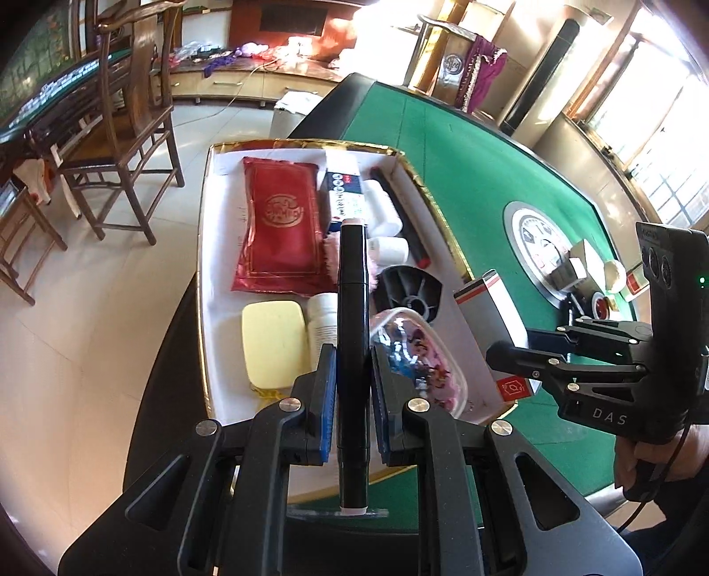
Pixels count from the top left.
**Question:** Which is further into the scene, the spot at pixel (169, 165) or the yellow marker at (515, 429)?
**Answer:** not in the image

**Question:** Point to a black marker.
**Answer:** (352, 311)

